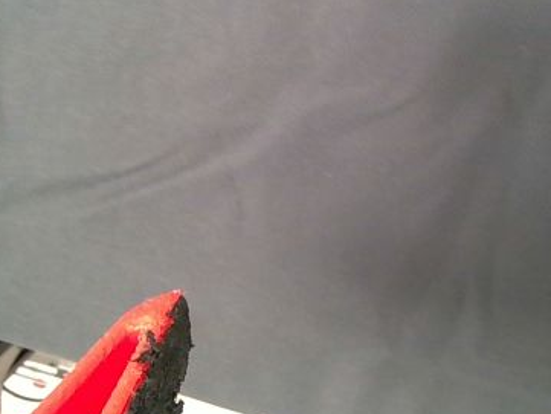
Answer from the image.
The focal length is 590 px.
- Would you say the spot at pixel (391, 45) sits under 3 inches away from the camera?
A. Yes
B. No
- B. No
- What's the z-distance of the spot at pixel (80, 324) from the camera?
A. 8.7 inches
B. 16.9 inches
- A. 8.7 inches
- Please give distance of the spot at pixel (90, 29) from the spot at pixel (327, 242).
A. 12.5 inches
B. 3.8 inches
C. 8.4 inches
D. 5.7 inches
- B. 3.8 inches
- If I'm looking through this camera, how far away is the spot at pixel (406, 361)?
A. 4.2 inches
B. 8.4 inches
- B. 8.4 inches
